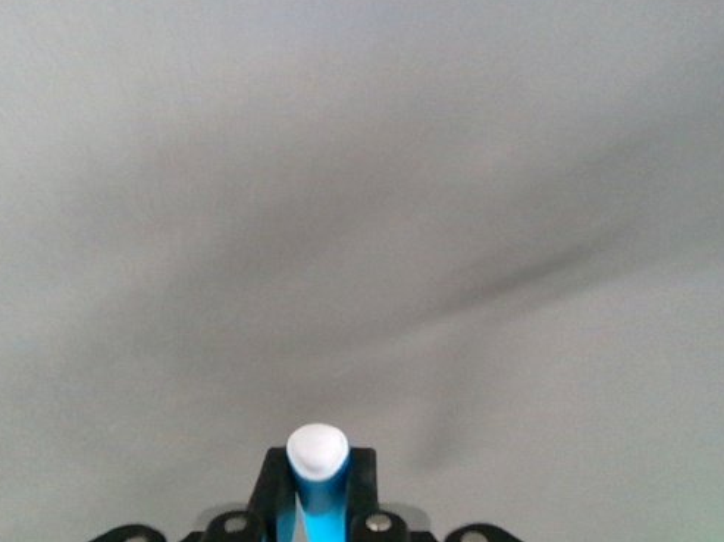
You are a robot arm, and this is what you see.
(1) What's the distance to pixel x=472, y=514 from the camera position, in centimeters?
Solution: About 28.2 centimeters
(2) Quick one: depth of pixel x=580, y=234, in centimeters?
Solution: About 19.6 centimeters
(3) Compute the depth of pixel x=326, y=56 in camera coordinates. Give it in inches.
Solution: About 6.5 inches
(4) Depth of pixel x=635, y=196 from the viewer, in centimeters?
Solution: About 18.8 centimeters
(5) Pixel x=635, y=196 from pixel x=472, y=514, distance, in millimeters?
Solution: About 178 millimeters
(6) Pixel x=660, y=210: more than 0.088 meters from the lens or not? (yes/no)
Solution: Yes
